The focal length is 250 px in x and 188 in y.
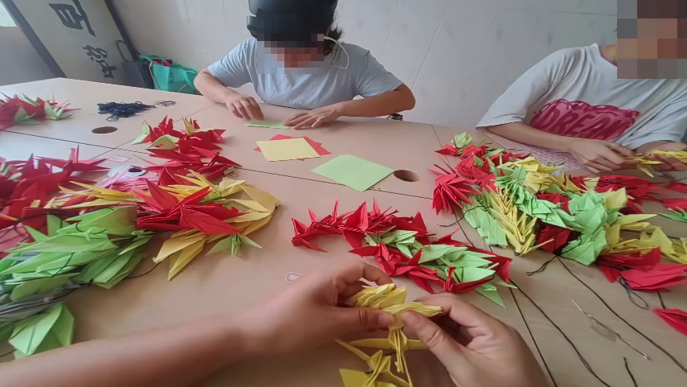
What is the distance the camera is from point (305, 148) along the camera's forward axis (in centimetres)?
58.9

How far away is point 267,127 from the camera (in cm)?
64.1

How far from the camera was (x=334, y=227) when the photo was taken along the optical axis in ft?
1.150

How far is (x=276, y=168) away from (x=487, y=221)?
1.247 feet

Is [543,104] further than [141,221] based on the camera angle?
Yes

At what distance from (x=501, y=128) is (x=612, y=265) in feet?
2.126

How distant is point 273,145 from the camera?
58.4 cm

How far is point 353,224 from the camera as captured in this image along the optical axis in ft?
1.162

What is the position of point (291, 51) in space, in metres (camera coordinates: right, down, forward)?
(-0.129, -0.460, 0.604)

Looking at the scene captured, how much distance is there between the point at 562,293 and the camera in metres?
0.351

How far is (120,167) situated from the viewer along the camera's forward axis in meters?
0.418

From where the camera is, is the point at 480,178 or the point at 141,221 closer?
the point at 141,221

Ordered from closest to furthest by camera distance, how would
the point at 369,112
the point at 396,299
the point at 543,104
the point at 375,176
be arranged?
the point at 396,299, the point at 375,176, the point at 369,112, the point at 543,104

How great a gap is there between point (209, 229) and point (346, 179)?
0.941 ft

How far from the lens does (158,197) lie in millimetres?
284

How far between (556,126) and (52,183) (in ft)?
4.135

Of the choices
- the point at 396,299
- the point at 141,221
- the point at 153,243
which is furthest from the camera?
the point at 153,243

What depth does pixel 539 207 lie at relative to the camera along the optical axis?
16.57 inches

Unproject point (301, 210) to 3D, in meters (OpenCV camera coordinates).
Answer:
(-0.067, 0.035, 0.388)

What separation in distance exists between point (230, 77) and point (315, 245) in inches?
31.95

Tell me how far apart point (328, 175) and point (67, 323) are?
0.426 metres

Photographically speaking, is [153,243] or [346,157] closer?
[153,243]

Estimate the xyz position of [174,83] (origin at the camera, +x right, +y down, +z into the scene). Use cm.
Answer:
(-117.0, -100.0, 158.5)
